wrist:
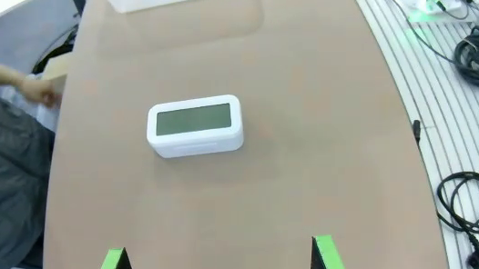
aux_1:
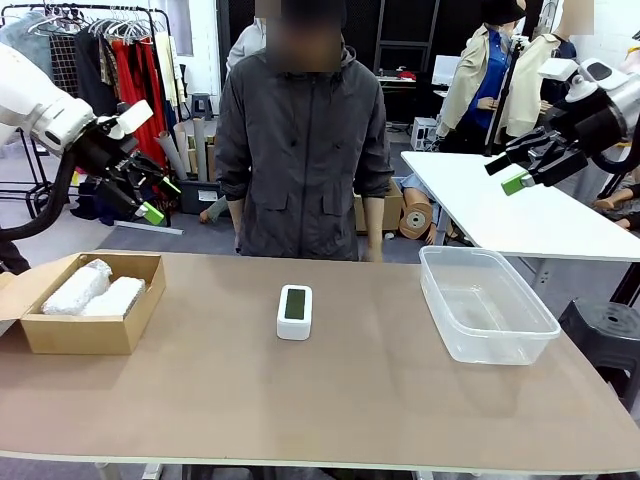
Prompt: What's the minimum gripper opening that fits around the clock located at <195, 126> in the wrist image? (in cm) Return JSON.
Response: {"estimate_cm": 8.0}

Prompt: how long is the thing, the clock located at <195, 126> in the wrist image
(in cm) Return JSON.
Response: {"estimate_cm": 13.6}

